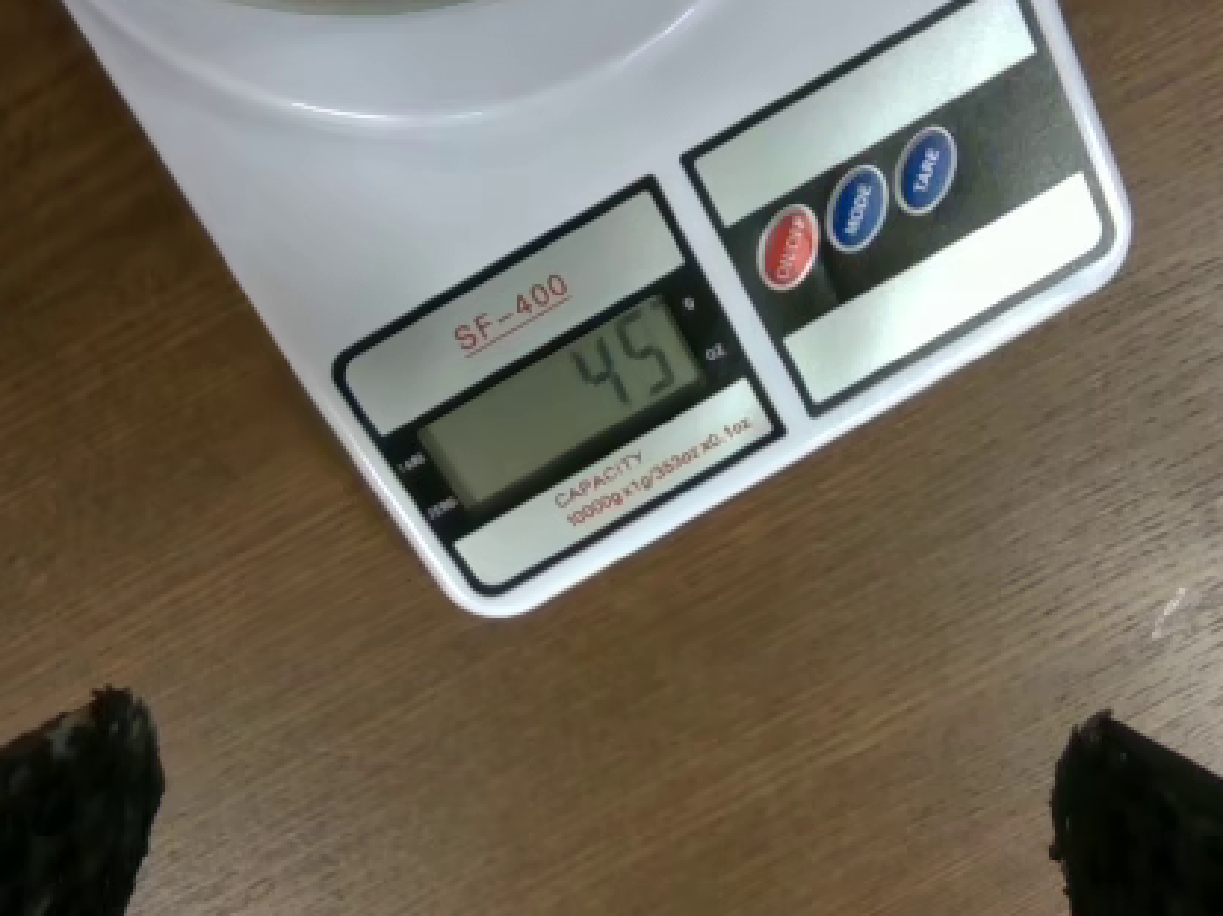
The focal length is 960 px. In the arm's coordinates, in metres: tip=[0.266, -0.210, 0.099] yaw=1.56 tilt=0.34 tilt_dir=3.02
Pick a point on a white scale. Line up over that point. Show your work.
White scale: pixel (923, 276)
Where the gripper would land: (601, 541)
Offset right in the image ≈ 0.060 m
Offset up in the image ≈ 0.052 m
Image right, in the arm's axes = (cos(yaw), sin(yaw)) = (cos(1.56), sin(1.56)) = (0.011, 1.000)
Image up, in the arm's axes = (-sin(yaw), cos(yaw)) = (-1.000, 0.011)
Move = offset right × image right + offset up × image up = 0.060 × (0.011, 1.000) + 0.052 × (-1.000, 0.011) = (-0.051, 0.061) m
Goal = tip + move = (0.266, -0.210) + (-0.051, 0.061) = (0.215, -0.149) m
Distance to move = √((-0.051)² + 0.061²) = 0.080 m
Lined up before moving (within 0.02 m)? 0.080 ≥ 0.02, so no
